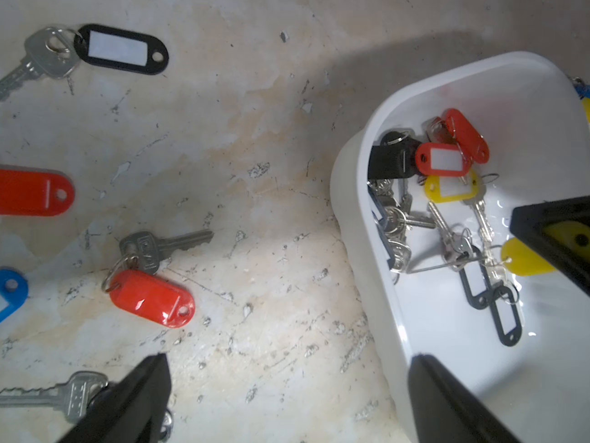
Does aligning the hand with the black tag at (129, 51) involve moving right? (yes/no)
No.

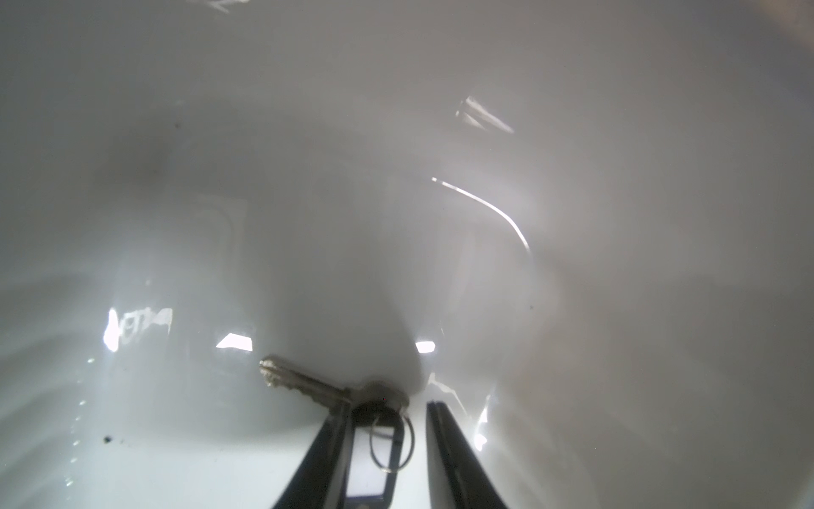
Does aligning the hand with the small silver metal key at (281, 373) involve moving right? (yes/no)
No.

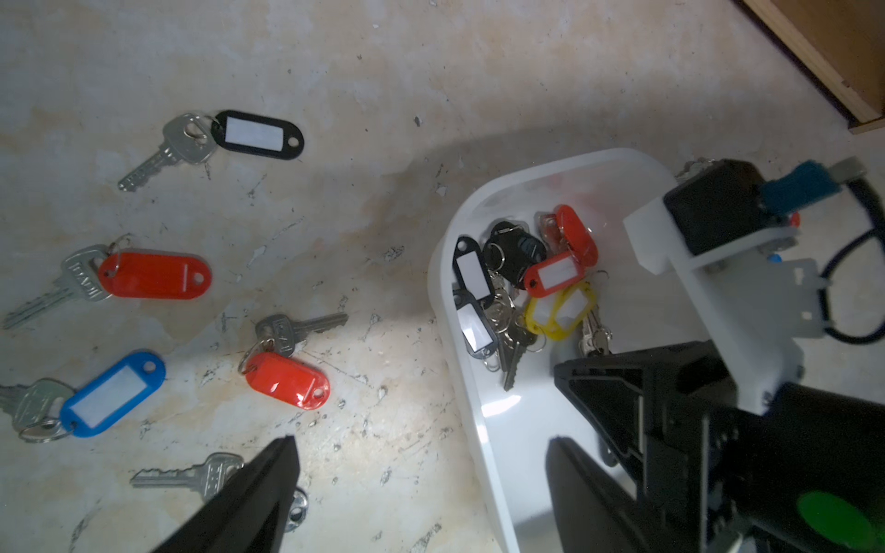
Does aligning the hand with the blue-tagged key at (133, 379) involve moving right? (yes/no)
No.

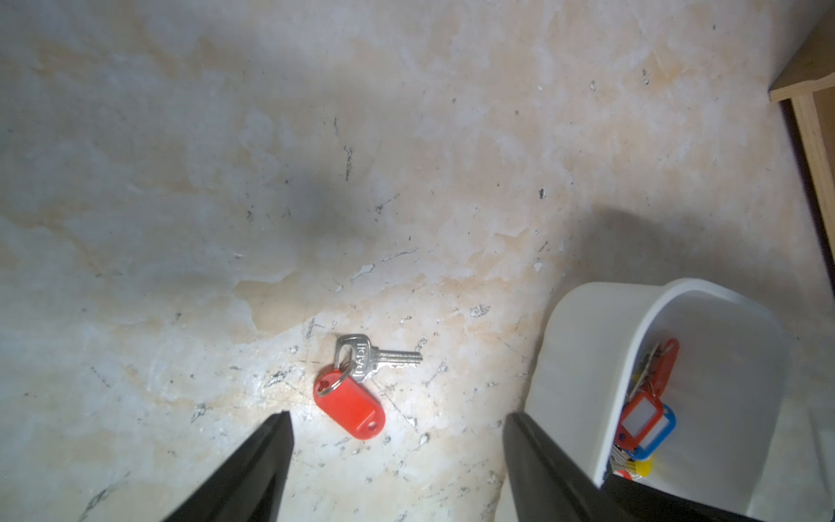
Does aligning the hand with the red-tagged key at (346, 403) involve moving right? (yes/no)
No.

